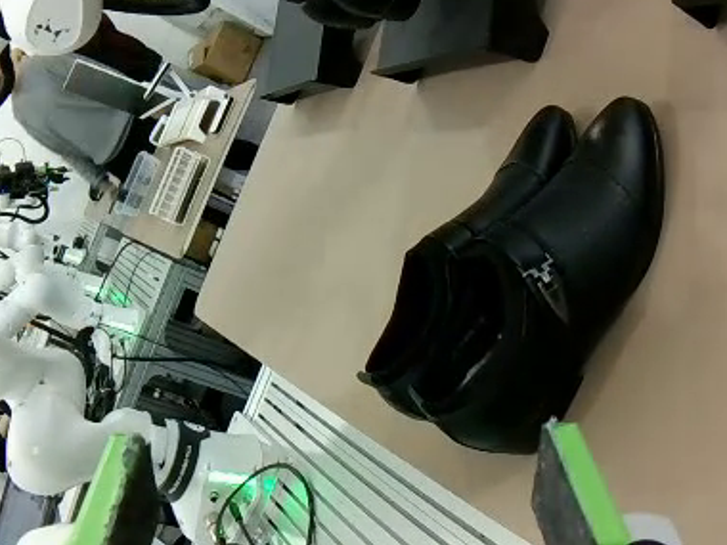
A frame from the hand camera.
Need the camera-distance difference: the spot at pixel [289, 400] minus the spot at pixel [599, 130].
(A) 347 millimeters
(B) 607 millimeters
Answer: (B) 607 millimeters
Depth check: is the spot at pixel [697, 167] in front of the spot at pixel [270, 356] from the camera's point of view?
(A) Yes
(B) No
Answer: (A) Yes
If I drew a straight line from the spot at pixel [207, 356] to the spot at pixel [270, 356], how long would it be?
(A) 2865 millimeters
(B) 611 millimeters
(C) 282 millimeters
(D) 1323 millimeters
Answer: (D) 1323 millimeters
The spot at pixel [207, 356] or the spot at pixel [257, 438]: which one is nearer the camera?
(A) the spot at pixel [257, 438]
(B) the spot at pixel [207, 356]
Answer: (A) the spot at pixel [257, 438]
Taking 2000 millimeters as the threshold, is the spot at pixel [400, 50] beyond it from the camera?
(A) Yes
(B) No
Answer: (B) No
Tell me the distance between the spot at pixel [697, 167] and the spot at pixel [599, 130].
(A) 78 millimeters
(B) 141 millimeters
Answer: (A) 78 millimeters
